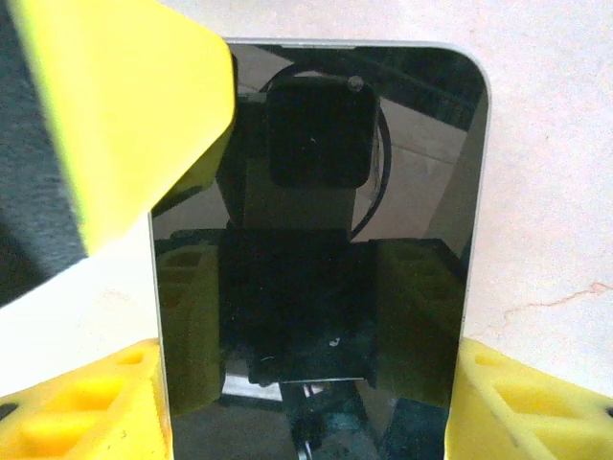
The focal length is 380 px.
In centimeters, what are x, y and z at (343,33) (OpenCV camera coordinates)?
(1.2, -6.1, 11.7)

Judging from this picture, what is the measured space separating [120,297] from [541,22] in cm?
17.8

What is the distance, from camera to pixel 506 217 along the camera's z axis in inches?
4.84

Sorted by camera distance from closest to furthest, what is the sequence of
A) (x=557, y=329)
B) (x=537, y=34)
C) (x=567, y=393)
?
(x=567, y=393)
(x=537, y=34)
(x=557, y=329)

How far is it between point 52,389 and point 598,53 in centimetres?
15.8

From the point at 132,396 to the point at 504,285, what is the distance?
0.386ft

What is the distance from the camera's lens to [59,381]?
0.232 ft

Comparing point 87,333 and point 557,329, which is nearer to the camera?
point 557,329

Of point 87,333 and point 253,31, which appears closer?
point 253,31

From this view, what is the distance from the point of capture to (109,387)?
72 mm

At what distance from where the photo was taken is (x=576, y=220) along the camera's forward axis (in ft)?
0.39

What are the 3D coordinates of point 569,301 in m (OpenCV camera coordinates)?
(0.090, 0.024, 0.127)

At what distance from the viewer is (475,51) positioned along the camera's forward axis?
0.367 feet

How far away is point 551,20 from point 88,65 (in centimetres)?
12.1

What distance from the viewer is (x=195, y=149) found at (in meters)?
0.07

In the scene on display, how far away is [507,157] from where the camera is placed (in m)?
0.12

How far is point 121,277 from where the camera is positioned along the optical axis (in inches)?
6.08
